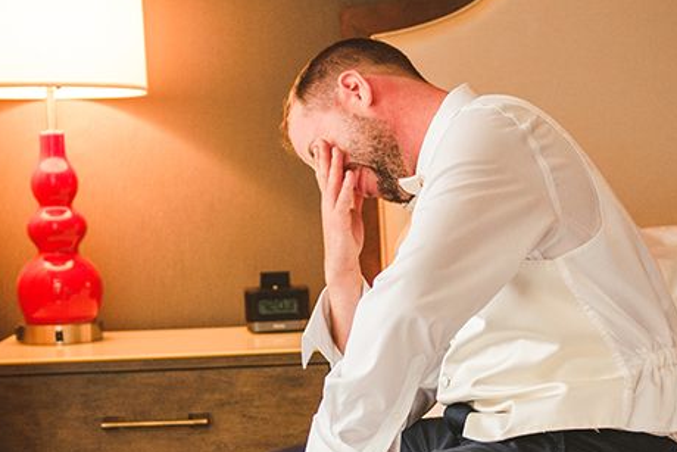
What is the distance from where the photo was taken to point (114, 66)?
256cm

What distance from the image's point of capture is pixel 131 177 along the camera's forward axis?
113 inches

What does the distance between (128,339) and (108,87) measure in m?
0.57

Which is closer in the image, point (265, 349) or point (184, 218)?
point (265, 349)

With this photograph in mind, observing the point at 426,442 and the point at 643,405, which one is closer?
the point at 643,405

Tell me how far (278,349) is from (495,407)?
88cm

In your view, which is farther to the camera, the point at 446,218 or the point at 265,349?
the point at 265,349

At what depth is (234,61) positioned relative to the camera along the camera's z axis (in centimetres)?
288

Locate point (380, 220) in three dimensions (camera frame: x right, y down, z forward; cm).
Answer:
(10, -1, 280)

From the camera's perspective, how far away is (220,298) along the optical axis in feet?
9.47

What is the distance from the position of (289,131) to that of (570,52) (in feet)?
3.59

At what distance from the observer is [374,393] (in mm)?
1335

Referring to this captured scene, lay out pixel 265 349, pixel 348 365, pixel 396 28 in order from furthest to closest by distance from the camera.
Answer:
1. pixel 396 28
2. pixel 265 349
3. pixel 348 365

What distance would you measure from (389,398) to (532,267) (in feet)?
1.03

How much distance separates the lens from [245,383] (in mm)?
2323

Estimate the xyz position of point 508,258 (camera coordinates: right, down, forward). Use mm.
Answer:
(208, 40, 1395)

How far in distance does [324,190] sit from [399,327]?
611 mm

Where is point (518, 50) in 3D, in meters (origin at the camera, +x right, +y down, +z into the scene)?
(0.44, -0.42, 2.79)

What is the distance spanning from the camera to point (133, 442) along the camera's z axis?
7.61ft

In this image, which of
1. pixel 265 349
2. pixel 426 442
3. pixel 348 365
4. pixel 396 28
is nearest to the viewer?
pixel 348 365

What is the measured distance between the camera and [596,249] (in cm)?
149

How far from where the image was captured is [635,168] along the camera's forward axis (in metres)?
2.80

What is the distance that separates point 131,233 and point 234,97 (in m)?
0.42
